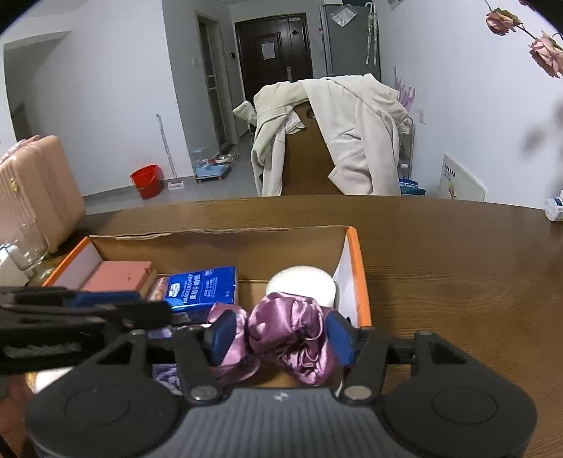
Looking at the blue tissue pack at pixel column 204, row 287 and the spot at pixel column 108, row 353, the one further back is the blue tissue pack at pixel column 204, row 287.
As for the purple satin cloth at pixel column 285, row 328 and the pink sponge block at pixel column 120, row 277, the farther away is the pink sponge block.
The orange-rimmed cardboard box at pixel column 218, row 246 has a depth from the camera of 25.4 cm.
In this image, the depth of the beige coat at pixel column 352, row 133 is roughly 76.4 cm.
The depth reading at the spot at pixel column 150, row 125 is 218.8 cm.
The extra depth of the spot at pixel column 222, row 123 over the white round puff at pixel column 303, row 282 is 304.0 cm.
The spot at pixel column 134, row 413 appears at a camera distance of 4.2 cm.
